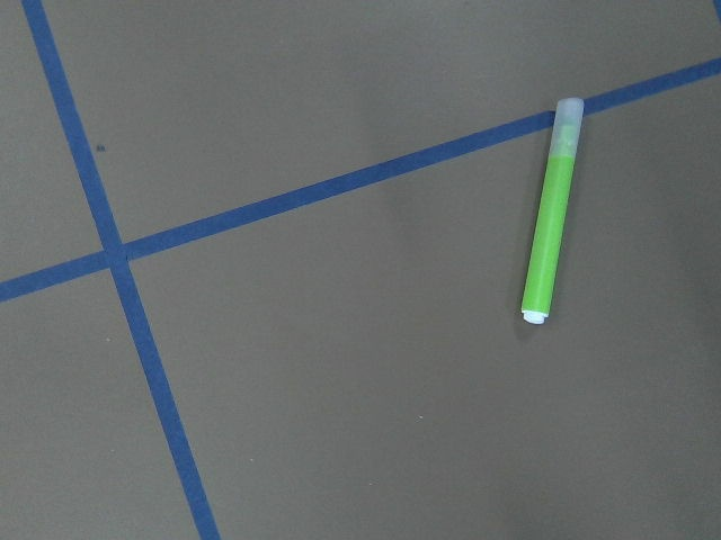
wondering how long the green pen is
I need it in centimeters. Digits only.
14

